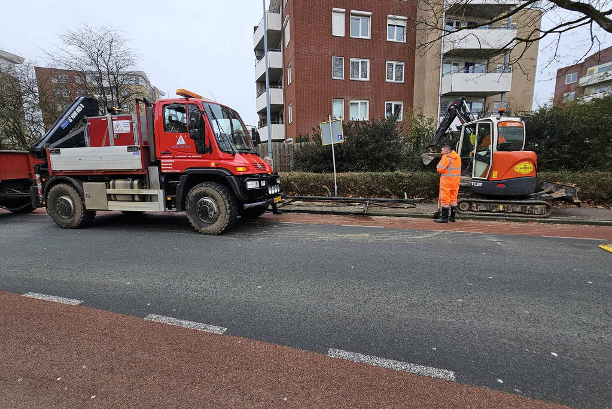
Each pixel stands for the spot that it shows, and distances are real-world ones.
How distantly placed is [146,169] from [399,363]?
6603mm

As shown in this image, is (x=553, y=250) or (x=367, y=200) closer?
(x=553, y=250)

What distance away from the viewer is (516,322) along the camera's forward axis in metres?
3.06

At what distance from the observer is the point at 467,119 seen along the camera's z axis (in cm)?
994

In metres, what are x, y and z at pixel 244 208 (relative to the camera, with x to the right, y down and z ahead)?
(-1.32, 0.08, 6.77)

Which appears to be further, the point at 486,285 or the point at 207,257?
the point at 207,257

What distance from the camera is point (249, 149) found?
7.50 m

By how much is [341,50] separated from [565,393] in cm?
2171

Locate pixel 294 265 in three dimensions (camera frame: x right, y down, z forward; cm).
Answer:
(-17, 91, 473)

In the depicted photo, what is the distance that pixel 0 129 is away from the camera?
17.6m

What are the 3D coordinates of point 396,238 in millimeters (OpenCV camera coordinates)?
(1802, 680, 6312)

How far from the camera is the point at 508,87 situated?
20.1 metres

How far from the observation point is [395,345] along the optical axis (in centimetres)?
271

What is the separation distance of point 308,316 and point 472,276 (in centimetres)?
243

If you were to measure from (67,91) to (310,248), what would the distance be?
19.2 m

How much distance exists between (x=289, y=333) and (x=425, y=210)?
24.4 ft

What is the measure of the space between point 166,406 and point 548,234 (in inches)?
302

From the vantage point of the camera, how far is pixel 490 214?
8.63 m

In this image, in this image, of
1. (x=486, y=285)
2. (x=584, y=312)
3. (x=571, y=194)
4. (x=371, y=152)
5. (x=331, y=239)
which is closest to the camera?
(x=584, y=312)

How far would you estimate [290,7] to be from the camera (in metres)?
20.4

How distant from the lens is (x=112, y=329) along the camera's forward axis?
9.92 ft

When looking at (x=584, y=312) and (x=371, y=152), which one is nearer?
(x=584, y=312)

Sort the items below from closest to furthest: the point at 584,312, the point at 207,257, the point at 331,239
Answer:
the point at 584,312, the point at 207,257, the point at 331,239
